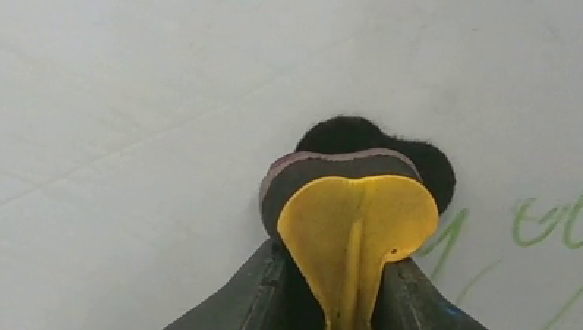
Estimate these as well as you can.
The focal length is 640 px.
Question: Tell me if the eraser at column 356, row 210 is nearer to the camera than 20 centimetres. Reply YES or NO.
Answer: YES

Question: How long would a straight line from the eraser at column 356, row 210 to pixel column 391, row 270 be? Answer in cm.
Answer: I get 1.3 centimetres.

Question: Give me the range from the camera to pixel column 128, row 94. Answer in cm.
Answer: Pixel column 128, row 94 sits about 13.2 centimetres away.

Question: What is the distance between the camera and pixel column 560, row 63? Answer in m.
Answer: 0.134 metres from the camera.

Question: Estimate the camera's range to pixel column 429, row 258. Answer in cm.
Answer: The depth is 14.6 centimetres.

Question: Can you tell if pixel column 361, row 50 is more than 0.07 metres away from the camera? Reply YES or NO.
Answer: YES

